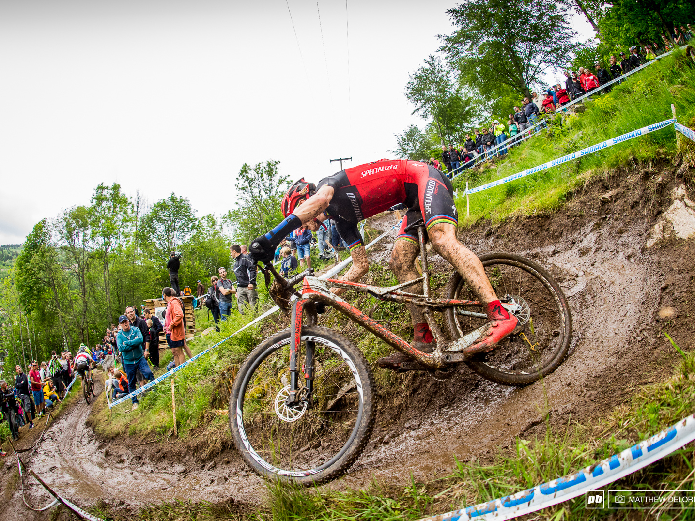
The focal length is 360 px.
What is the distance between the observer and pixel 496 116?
37.4 metres

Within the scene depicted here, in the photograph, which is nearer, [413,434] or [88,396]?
[413,434]

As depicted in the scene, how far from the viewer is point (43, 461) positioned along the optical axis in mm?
9016

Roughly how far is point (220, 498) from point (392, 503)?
92.1 inches

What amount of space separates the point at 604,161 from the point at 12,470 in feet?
48.5

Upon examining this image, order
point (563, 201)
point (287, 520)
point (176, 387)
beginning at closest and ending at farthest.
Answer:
point (287, 520), point (563, 201), point (176, 387)

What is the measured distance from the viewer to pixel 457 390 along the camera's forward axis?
146 inches

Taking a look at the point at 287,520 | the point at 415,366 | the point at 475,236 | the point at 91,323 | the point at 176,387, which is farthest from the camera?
the point at 91,323

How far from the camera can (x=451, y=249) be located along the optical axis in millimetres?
3192

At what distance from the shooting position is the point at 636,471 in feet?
5.23

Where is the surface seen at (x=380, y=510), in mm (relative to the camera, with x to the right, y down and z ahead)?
(187, 1419, 2053)

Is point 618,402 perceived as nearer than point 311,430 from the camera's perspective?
Yes

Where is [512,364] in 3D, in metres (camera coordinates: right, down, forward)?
(1.71, 1.09, 3.82)

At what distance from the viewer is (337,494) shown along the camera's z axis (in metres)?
2.30

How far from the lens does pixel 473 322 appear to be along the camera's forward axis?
3.85m

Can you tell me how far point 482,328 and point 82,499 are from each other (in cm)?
647

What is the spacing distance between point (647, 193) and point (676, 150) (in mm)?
484

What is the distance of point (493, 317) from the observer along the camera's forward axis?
3.06 m

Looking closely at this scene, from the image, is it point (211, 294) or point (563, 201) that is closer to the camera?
point (563, 201)

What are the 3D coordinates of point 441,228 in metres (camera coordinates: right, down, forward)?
(0.83, -0.28, 3.23)

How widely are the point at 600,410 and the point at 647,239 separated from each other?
2503 millimetres

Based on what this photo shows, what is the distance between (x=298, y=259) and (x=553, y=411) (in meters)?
10.6

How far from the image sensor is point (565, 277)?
436 cm
